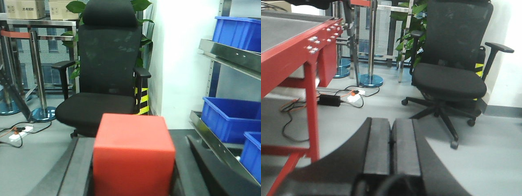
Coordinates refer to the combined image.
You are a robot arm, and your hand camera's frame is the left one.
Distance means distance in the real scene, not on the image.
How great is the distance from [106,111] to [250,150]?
2.693 feet

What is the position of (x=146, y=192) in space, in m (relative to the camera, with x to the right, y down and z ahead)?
(0.006, 0.037, 0.088)

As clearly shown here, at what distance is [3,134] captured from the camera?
1977 millimetres

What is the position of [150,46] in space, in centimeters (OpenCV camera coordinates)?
(19.8, -51.4, 217.0)

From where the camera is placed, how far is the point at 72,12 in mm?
1951

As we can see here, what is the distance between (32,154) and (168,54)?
4.304ft

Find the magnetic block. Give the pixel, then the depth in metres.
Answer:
(130, 156), 0.083 metres

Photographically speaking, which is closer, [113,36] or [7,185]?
[7,185]

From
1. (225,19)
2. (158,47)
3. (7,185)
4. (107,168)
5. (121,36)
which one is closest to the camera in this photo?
(107,168)

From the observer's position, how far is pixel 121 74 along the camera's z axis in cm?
170.7

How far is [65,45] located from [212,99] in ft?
5.123

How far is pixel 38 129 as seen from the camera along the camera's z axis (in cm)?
208.3

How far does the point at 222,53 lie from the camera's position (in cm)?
125.6

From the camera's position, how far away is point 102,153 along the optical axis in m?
0.082

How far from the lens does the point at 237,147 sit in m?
1.257

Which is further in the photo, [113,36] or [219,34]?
[113,36]

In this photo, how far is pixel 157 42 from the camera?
189.6cm

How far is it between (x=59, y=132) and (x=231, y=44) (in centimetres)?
159.7
